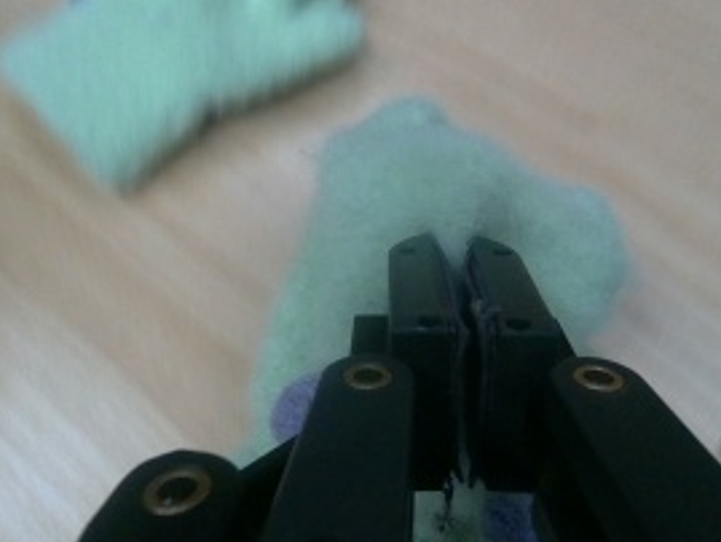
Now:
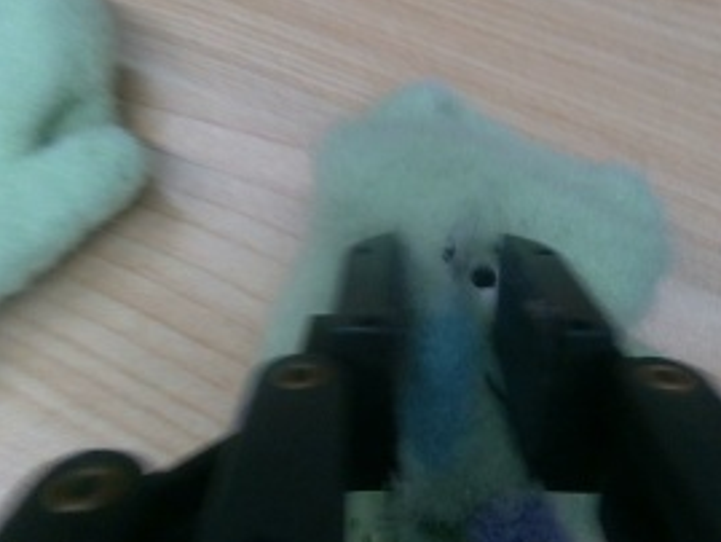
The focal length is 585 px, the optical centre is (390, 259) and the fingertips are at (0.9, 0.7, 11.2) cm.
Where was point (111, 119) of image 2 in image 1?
out of view
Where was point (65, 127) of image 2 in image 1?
out of view
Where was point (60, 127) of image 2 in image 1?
out of view
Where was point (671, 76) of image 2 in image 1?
out of view
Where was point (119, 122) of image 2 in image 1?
[347, 3]
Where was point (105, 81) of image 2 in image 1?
out of view
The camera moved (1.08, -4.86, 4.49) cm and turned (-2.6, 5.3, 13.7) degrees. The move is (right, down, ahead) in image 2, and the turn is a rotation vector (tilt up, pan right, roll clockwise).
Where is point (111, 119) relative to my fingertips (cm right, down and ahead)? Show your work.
Match in image 1: out of view, so can't triangulate
Depth ≈ 12.5 cm
Right of the camera = (x - centre x) · depth / focal length = (111 - 390) · 12.5 / 585 = -6.0 cm
Down from the camera = (y - centre y) · depth / focal length = (119 - 259) · 12.5 / 585 = -3.0 cm
Offset = (right, down, depth) - fingertips = (-6.0, -3.0, 12.5) - (0.9, 0.7, 11.2) = (-6.9, -3.7, 1.3) cm
Between the fingers? no
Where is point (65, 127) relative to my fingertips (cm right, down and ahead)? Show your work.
Match in image 1: out of view, so can't triangulate
Depth ≈ 12.0 cm
Right of the camera = (x - centre x) · depth / focal length = (65 - 390) · 12.0 / 585 = -6.7 cm
Down from the camera = (y - centre y) · depth / focal length = (127 - 259) · 12.0 / 585 = -2.7 cm
Offset = (right, down, depth) - fingertips = (-6.7, -2.7, 12.0) - (0.9, 0.7, 11.2) = (-7.6, -3.4, 0.8) cm
Between the fingers? no
